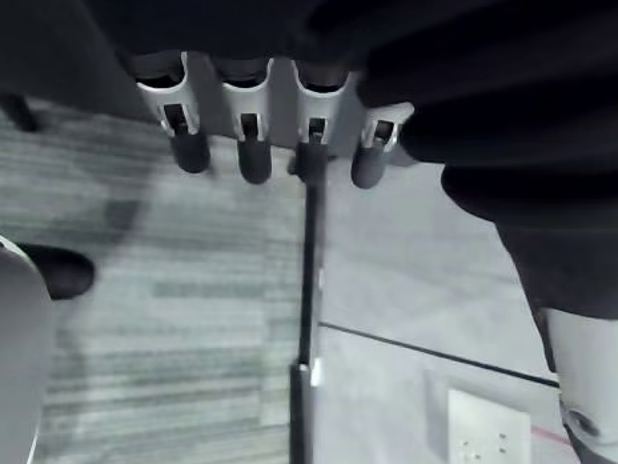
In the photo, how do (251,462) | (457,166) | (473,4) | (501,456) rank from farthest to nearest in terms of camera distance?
(251,462) → (501,456) → (457,166) → (473,4)

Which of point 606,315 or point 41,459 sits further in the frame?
point 41,459

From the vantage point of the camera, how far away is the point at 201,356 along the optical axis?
621 millimetres

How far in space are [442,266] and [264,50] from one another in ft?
1.260

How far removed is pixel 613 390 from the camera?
0.107m

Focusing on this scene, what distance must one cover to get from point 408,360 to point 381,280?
10.2 centimetres

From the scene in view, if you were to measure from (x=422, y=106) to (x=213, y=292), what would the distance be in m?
0.605

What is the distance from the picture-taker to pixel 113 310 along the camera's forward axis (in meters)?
0.564

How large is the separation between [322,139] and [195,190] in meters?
0.519

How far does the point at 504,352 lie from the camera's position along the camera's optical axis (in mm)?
356

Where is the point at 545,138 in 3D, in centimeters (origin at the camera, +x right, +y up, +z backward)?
(3.0, 1.2, -5.3)

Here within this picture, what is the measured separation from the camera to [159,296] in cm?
59.7

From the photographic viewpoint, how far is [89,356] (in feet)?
1.787

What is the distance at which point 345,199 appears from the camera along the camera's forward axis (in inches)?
23.31

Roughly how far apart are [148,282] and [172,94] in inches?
20.75

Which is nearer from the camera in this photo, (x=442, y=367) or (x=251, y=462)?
(x=442, y=367)

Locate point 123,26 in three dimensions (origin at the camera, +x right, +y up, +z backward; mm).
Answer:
(-34, 37, -74)

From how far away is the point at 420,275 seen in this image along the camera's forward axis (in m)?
0.450

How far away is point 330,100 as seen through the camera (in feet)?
0.429

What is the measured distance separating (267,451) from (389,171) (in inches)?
19.78

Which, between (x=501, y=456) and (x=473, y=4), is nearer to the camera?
(x=473, y=4)

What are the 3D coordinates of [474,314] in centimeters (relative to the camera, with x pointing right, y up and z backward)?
(15.9, -7.9, -38.6)

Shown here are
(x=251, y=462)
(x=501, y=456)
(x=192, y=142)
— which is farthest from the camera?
(x=251, y=462)
